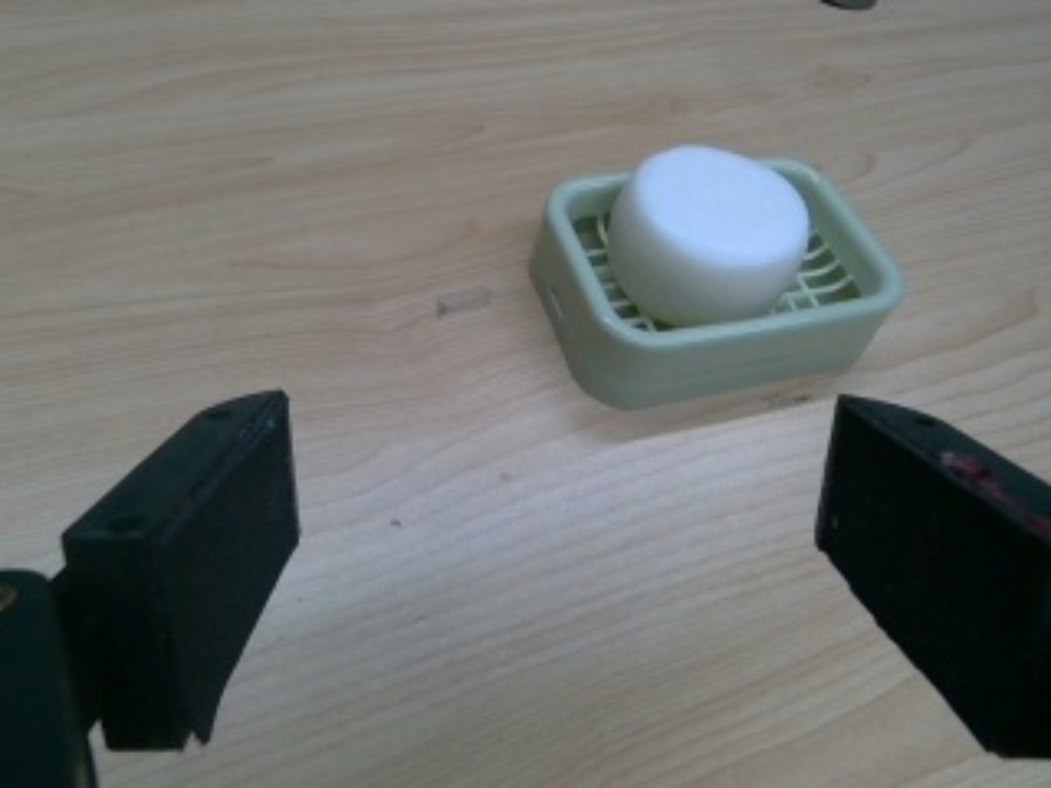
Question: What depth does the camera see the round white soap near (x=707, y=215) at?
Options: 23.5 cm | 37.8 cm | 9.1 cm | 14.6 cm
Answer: 23.5 cm

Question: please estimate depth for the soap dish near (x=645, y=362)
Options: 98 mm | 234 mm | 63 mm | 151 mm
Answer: 234 mm

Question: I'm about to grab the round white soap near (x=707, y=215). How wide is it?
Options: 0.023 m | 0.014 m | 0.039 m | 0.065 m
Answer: 0.065 m

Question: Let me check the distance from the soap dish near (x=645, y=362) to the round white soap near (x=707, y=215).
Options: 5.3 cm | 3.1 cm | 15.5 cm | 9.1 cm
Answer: 5.3 cm

